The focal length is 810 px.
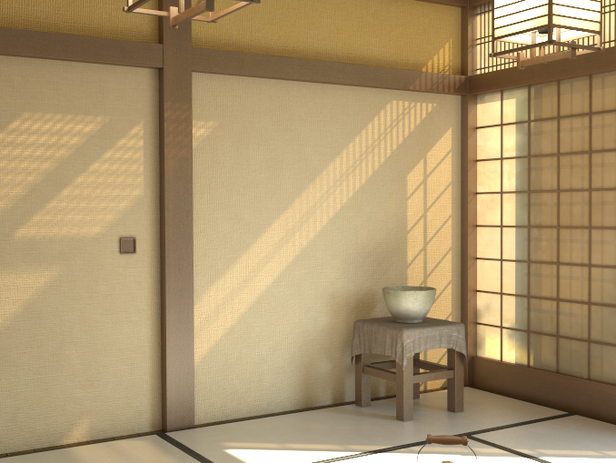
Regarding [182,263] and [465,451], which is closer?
[465,451]

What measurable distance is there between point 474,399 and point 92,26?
3.60m

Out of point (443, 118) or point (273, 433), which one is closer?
point (273, 433)

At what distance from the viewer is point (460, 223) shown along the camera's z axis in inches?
248

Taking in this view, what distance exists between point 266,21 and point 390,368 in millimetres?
2524

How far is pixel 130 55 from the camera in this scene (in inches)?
186

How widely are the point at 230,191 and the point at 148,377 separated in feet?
4.22

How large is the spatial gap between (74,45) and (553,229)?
11.2 feet

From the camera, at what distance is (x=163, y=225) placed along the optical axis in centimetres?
488

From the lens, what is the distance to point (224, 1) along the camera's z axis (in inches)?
203

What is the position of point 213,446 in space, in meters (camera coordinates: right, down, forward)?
(-0.54, 1.23, 4.60)

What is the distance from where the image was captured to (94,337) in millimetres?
4719

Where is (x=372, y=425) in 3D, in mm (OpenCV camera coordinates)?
(399, 1213, 5088)

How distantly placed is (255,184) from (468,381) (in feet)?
7.75

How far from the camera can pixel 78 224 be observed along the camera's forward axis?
15.3 ft

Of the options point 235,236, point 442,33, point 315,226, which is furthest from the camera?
point 442,33

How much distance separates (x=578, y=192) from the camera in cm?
552

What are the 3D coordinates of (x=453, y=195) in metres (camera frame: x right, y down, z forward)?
(1.11, -0.28, 6.26)

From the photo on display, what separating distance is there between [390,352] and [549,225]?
4.86 ft

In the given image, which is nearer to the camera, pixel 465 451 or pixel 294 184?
pixel 465 451

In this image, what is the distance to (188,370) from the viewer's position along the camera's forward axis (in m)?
4.97

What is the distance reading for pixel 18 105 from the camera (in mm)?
4447

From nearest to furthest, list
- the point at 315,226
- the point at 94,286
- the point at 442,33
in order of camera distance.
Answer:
the point at 94,286 → the point at 315,226 → the point at 442,33
